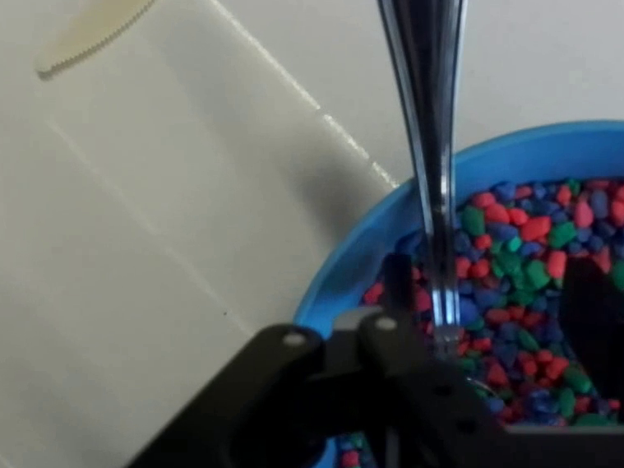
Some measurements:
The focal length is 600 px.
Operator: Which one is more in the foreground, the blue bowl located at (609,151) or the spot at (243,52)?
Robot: The blue bowl located at (609,151)
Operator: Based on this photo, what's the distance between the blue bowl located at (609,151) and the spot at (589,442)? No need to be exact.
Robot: 9 cm
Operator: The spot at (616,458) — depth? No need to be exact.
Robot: 9 cm
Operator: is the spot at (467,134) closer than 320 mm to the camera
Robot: Yes
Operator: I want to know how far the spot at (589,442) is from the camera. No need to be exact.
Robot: 9 cm
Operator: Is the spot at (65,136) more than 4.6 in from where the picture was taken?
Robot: Yes
